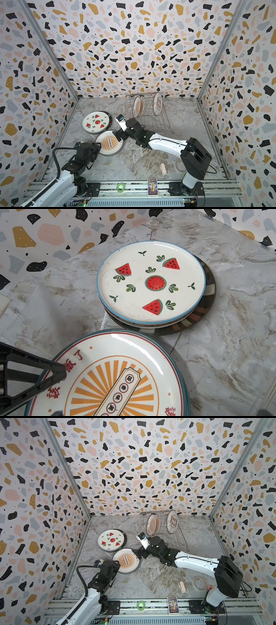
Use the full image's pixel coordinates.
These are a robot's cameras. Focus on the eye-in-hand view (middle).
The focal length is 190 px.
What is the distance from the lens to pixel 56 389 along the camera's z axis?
286 millimetres

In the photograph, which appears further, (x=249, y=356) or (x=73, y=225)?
(x=73, y=225)

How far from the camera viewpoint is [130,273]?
39.0 centimetres

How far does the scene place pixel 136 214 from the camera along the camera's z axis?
62.2 cm

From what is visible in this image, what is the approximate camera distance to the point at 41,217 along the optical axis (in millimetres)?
493

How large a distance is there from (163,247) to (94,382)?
11.29 inches

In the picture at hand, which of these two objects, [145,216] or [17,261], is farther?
[145,216]

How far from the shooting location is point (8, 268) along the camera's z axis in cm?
52.1

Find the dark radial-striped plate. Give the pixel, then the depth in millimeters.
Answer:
(210, 291), 350 millimeters

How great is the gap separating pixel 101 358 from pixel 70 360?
45 millimetres

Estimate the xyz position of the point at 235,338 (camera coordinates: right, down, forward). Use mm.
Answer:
(170, 41, 315)

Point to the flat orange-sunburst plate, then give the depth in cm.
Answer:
(116, 401), 27.3 cm

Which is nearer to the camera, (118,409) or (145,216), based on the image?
(118,409)

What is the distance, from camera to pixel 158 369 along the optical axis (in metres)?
0.279

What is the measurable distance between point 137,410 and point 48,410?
4.63 inches

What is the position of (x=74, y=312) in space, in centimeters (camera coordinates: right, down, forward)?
(-12.0, 0.0, 39.7)

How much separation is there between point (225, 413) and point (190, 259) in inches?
10.67

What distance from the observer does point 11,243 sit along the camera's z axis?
0.494 meters

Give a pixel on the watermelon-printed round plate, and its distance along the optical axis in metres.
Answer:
[151, 282], 0.374 metres

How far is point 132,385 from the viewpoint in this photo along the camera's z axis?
280 mm
